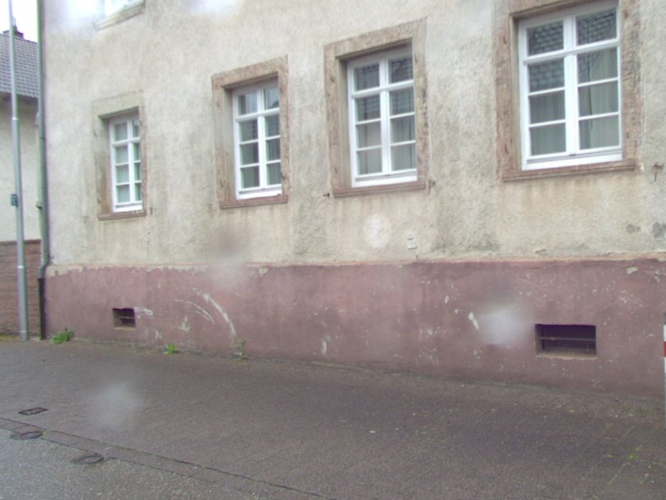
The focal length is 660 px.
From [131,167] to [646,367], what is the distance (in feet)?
26.1

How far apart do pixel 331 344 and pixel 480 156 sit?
108 inches

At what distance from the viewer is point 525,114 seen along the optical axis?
20.6ft

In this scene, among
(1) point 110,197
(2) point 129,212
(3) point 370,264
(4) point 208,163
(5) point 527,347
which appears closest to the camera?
(5) point 527,347

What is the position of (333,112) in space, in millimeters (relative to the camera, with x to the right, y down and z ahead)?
(19, -1541, 7646)

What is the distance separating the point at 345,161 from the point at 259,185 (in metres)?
2.09

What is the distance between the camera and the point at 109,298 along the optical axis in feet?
34.2

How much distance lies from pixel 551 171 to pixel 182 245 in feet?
17.8

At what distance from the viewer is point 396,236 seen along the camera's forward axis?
279 inches

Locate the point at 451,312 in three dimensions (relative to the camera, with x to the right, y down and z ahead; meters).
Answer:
(1.20, 0.61, 6.54)

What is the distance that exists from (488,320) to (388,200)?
5.60 feet

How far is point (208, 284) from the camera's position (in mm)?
8946

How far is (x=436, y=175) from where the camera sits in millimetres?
6724

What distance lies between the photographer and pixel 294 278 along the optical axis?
312 inches

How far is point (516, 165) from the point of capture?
6196 millimetres

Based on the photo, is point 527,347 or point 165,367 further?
point 165,367

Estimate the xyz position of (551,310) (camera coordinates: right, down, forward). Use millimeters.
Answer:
(2015, 540, 5883)

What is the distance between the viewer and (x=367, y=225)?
728cm

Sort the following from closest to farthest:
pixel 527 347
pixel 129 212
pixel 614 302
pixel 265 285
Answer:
pixel 614 302 < pixel 527 347 < pixel 265 285 < pixel 129 212

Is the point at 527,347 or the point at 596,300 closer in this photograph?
the point at 596,300

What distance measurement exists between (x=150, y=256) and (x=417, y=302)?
4.65 m

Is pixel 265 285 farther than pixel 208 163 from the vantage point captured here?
No

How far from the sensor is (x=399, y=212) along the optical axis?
23.1 ft
